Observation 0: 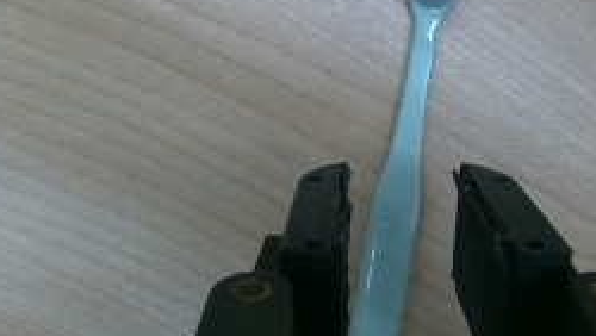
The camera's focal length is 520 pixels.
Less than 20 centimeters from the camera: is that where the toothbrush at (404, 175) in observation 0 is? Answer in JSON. {"result": true}
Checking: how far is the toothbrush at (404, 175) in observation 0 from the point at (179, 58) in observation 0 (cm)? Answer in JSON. {"result_cm": 6.4}
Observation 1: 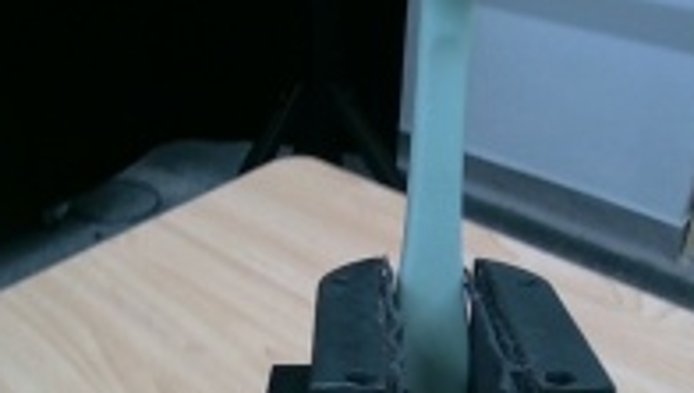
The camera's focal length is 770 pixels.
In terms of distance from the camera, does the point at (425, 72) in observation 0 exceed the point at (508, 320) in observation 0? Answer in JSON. {"result": true}
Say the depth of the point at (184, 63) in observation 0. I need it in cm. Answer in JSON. {"result_cm": 13.5}
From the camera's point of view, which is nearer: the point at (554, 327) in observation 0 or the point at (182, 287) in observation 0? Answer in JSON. {"result": "point at (554, 327) in observation 0"}
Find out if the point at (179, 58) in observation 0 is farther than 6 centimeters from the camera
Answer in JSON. {"result": true}
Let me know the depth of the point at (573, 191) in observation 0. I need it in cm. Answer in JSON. {"result_cm": 13.0}
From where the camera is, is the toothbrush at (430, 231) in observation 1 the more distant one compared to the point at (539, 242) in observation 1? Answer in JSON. {"result": false}
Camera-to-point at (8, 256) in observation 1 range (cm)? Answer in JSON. {"result_cm": 159.6}
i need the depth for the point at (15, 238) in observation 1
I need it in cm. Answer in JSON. {"result_cm": 164.7}
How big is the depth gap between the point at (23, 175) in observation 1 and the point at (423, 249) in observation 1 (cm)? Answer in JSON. {"result_cm": 137.1}
